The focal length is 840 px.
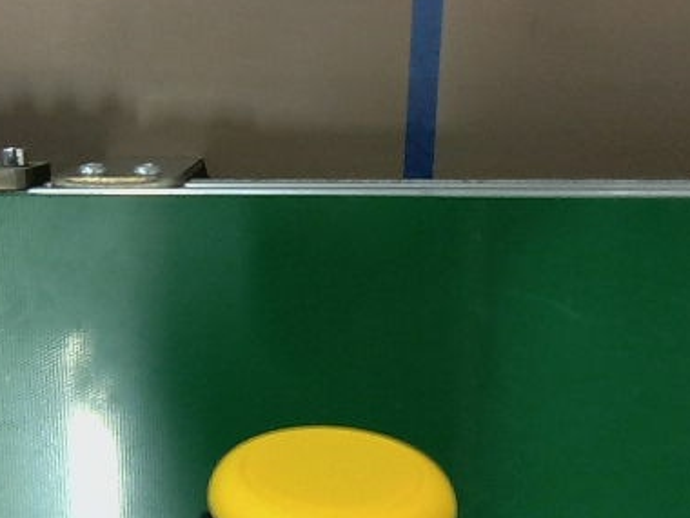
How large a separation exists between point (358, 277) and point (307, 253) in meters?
0.015

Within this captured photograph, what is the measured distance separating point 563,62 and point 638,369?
106 millimetres

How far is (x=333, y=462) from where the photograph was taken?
14.3 centimetres

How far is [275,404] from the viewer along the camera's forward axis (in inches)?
9.10

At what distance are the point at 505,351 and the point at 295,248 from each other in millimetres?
64

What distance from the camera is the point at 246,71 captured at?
27.8cm

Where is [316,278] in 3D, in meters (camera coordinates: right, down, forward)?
(-0.008, 0.005, 0.225)

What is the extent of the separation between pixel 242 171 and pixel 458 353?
0.101 meters

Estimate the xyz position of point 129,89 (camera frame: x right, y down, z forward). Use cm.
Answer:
(-7.2, -5.7, 27.7)

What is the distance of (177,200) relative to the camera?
0.218 meters

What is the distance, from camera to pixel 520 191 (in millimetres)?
223

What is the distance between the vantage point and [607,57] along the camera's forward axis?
0.283m

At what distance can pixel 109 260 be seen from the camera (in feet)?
0.723

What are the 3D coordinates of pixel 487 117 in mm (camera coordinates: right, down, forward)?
(47, -47, 285)

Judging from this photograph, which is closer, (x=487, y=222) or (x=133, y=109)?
(x=487, y=222)

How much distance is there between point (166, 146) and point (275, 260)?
8.2cm

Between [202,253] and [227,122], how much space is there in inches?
2.93

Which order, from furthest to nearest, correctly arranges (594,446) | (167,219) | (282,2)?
1. (282,2)
2. (594,446)
3. (167,219)

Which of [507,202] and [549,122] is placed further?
[549,122]

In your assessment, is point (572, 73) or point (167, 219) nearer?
point (167, 219)

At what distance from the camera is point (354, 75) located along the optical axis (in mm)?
280

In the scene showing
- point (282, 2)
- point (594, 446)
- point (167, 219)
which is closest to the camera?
point (167, 219)

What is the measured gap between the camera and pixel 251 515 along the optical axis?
0.424 feet
